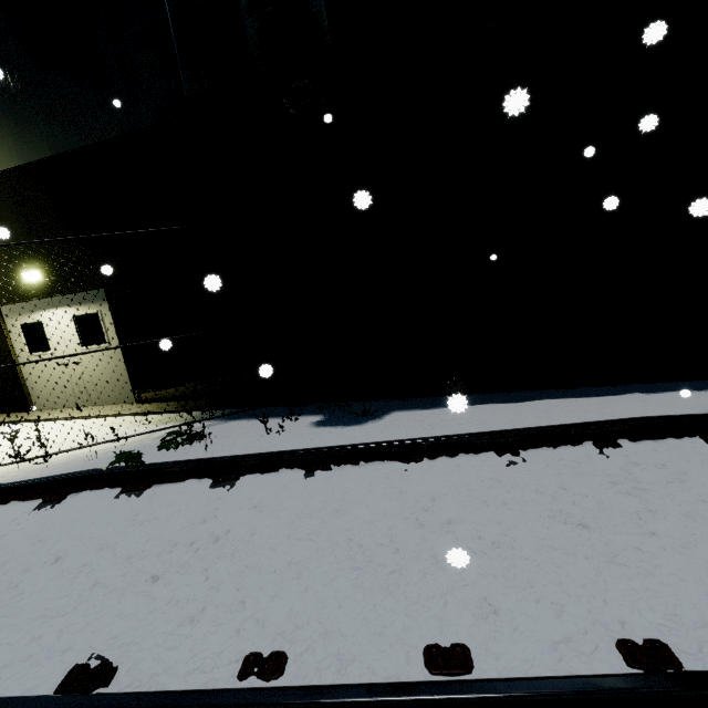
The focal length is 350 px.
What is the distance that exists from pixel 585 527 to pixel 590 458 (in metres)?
0.93

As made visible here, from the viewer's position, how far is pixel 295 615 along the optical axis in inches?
73.7

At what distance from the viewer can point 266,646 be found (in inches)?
68.2

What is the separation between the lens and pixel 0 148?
688 cm

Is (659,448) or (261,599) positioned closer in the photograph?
(261,599)

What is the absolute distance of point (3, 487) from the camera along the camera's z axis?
11.7ft

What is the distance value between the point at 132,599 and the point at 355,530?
1.43 m

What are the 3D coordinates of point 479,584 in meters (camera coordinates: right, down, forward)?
(0.69, 1.27, 1.95)

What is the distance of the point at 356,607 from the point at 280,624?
406 mm

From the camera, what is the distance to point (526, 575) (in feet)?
6.38

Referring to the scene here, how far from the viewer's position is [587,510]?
2377 millimetres

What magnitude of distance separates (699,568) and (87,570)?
12.3ft

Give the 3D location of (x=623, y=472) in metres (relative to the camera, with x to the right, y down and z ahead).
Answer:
(2.07, 0.91, 2.72)

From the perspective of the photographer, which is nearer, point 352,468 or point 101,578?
point 101,578

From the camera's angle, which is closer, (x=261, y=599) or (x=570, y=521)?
(x=261, y=599)

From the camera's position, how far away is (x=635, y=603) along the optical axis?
1720 millimetres

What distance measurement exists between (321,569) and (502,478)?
62.5 inches

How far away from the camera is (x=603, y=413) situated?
3.79m

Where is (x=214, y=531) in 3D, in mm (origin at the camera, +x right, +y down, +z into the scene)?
(-1068, 1355, 2701)

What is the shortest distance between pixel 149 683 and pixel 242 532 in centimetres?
102

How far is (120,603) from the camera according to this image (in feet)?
7.01

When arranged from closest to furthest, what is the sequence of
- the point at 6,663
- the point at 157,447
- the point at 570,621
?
1. the point at 570,621
2. the point at 6,663
3. the point at 157,447

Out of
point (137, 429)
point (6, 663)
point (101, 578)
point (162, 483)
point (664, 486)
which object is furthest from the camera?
point (137, 429)
